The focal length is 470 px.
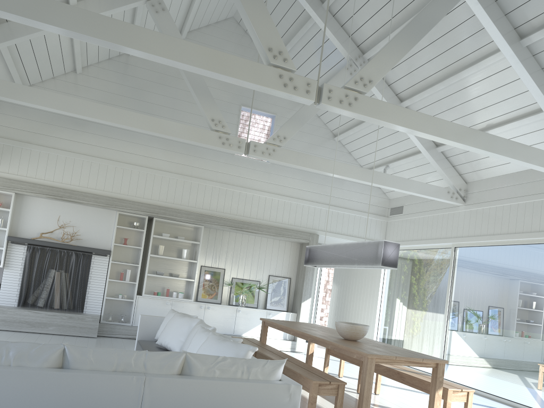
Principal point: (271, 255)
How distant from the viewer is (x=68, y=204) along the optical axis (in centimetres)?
811

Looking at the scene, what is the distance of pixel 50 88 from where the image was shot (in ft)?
26.0

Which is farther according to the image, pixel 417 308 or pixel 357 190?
pixel 357 190

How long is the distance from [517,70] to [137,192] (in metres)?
6.15

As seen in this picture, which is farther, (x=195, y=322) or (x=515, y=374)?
(x=515, y=374)

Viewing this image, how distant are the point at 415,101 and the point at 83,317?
6.43m

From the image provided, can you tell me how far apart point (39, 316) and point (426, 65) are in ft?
23.4

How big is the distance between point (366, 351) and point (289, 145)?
237 inches

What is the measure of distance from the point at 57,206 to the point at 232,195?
3.11m

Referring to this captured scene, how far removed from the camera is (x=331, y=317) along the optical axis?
472 inches

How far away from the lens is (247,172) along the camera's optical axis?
30.0 feet

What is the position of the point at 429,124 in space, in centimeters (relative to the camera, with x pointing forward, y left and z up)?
(504, -169, 141)

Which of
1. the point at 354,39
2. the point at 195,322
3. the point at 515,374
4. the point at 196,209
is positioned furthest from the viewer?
the point at 196,209

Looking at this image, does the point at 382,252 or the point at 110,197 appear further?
the point at 110,197

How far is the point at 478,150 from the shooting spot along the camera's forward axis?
5.31 meters

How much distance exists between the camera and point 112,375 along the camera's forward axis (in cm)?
287

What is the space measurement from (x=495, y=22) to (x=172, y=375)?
17.3 ft

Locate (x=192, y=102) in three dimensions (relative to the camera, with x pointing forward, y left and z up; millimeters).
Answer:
(8793, 1491, 2865)

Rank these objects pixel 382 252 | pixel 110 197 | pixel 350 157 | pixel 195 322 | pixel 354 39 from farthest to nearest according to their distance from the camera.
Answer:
1. pixel 350 157
2. pixel 110 197
3. pixel 354 39
4. pixel 195 322
5. pixel 382 252

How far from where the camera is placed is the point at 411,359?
435cm

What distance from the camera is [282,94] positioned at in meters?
4.50

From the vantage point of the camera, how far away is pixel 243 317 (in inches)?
360

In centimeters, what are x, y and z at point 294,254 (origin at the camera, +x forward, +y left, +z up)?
(986, -46, 1)
